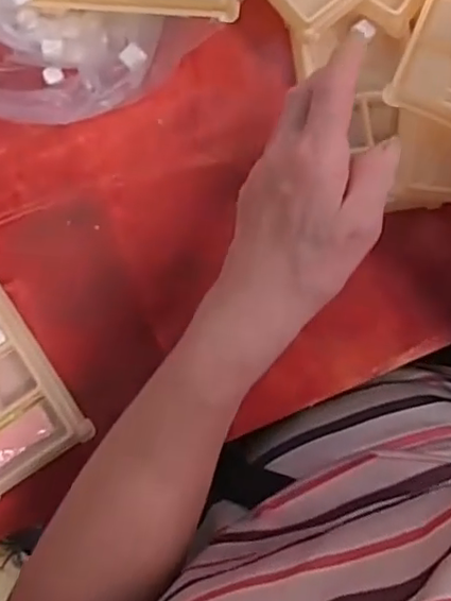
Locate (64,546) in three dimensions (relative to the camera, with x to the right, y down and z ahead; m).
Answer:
(-0.079, 0.120, 0.346)

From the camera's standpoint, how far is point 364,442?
410 mm

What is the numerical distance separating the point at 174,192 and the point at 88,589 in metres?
0.22

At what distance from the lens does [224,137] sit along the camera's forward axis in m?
0.41

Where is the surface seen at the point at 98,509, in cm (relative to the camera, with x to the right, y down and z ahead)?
(-6.2, 10.2, 34.1)

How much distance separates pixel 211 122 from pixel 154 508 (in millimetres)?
231

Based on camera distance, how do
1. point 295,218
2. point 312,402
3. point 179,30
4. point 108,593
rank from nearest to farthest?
point 295,218
point 108,593
point 179,30
point 312,402

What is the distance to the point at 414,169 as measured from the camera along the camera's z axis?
1.234 ft

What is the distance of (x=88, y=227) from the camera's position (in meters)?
0.41

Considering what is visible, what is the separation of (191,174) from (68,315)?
0.12 meters

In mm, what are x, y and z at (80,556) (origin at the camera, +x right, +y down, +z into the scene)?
(-69, 122, 337)

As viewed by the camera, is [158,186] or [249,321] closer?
[249,321]

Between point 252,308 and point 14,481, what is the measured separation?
218 millimetres

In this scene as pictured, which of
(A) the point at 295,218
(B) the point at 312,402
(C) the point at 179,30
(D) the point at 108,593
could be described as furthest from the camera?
(B) the point at 312,402

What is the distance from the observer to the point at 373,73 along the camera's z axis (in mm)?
399

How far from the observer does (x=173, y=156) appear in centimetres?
41.0

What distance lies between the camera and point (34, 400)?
1.382 feet

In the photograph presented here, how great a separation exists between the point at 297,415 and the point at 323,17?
0.25 m

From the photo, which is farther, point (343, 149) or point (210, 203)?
point (210, 203)

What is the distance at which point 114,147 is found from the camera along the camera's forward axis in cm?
41.0

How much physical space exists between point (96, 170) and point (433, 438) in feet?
0.89

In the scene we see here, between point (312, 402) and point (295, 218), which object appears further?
point (312, 402)

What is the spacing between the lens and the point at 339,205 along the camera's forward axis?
290mm
